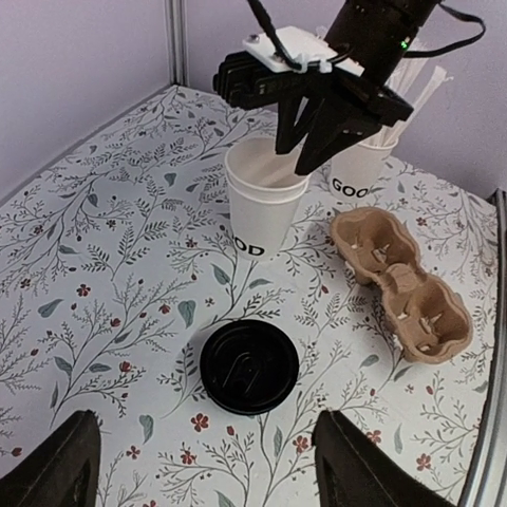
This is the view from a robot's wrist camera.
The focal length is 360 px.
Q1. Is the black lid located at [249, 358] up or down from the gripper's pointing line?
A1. down

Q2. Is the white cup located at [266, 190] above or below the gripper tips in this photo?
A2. Above

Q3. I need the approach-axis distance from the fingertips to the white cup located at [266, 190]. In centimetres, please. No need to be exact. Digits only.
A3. 25

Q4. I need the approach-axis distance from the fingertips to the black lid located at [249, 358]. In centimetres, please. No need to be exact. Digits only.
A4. 19

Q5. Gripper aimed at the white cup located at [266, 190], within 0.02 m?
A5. No

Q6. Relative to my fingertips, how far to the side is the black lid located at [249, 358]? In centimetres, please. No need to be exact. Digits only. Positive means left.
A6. -4

